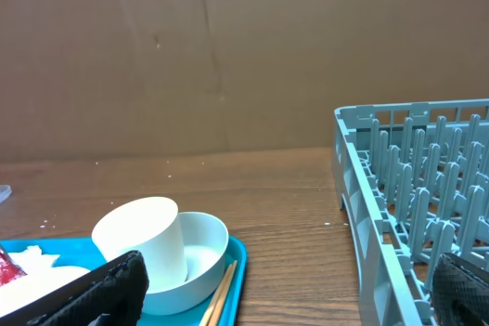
distance from fingertips to the cup at pixel (143, 238) (centimeters): 21.6
